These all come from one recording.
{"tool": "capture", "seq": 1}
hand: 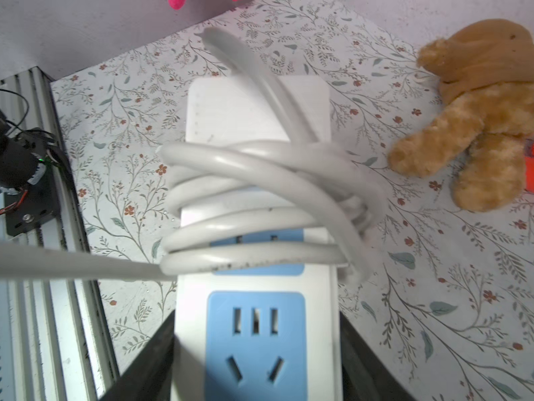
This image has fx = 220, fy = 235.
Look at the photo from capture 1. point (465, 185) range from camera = 31.7 centimeters
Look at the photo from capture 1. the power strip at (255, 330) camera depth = 7.5 centimeters
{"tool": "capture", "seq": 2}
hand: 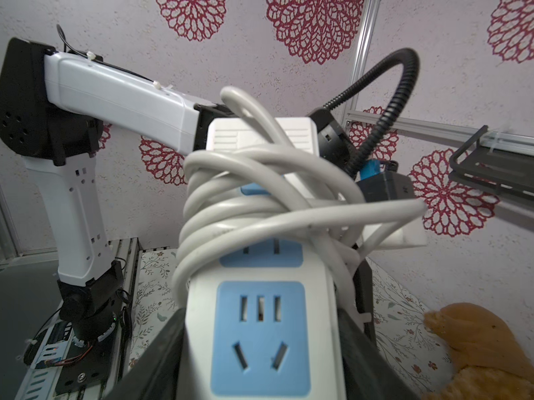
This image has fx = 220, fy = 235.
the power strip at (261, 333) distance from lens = 7.4 centimeters
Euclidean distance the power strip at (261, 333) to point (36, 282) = 72.8 centimeters
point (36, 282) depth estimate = 52.6 centimeters
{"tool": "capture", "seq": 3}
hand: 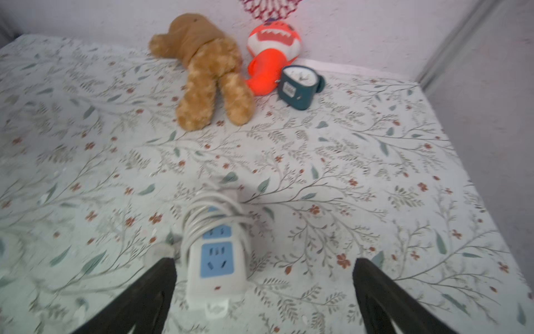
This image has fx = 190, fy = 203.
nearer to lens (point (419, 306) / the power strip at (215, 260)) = point (419, 306)
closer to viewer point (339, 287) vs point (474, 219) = point (339, 287)
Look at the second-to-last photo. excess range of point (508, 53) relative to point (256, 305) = 38.9 centimeters
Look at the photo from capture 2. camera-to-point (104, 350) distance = 40.7 centimeters
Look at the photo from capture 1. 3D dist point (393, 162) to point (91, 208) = 47.0 centimeters
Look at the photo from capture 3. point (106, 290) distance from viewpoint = 23.3 centimeters
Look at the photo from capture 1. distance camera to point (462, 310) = 27.7 centimeters
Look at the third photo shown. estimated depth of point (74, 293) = 22.9 centimeters
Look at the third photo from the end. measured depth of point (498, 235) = 31.6 centimeters
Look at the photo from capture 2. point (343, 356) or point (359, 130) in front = point (343, 356)
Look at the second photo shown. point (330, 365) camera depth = 7.2 centimeters
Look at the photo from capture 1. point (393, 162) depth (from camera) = 34.8 centimeters
